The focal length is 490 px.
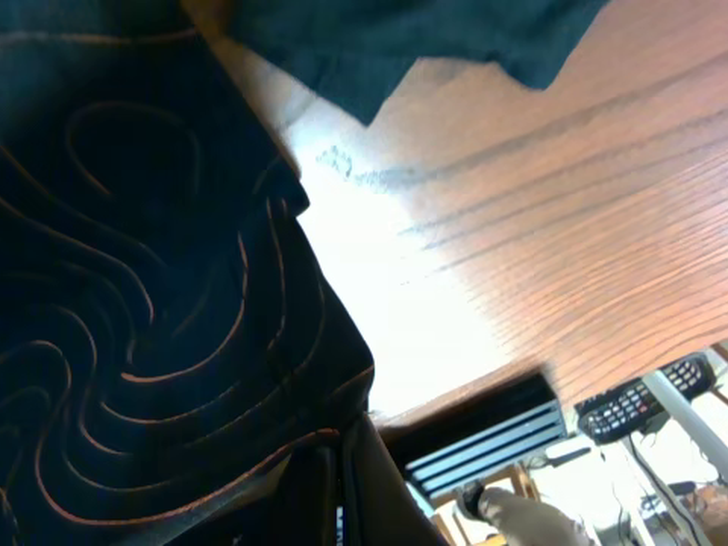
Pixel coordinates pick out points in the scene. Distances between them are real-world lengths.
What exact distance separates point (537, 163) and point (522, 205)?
0.021 metres

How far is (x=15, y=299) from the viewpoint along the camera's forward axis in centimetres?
17.0

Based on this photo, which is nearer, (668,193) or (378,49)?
(378,49)

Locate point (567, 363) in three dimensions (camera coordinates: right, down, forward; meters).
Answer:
(0.127, 0.056, 0.315)

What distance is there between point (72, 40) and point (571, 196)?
0.201 meters

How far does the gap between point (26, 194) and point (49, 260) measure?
0.025 m

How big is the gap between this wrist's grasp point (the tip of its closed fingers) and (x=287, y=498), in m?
0.033

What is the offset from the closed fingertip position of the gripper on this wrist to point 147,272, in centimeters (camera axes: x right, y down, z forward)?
(-7.5, -3.5, 8.4)

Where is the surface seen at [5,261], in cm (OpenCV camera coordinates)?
(-12.5, -0.4, 16.3)

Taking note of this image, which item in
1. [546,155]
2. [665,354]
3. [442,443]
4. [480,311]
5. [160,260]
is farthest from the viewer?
[665,354]

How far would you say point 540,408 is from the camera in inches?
11.96

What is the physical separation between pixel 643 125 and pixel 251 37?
164mm

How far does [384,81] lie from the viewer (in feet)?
0.543

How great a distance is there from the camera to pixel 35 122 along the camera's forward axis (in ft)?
0.470

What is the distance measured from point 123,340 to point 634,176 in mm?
229

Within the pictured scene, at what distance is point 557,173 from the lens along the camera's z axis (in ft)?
0.706

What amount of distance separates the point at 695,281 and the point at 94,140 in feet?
1.030

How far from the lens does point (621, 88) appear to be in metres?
0.196

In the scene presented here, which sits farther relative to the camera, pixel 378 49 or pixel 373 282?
pixel 373 282

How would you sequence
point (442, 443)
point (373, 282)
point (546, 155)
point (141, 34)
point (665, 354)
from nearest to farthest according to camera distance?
point (141, 34) < point (546, 155) < point (373, 282) < point (442, 443) < point (665, 354)

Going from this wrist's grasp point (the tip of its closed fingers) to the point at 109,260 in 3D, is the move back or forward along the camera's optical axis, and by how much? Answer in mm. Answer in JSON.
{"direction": "forward", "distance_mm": 78}

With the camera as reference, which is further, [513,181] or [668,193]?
[668,193]

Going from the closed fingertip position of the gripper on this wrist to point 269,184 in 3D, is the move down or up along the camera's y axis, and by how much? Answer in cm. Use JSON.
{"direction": "up", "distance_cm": 6.7}

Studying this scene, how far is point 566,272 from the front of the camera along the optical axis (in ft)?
0.847

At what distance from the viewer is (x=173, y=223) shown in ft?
0.567

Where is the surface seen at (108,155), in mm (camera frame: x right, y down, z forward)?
(-83, -38, 155)

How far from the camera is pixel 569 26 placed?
153mm
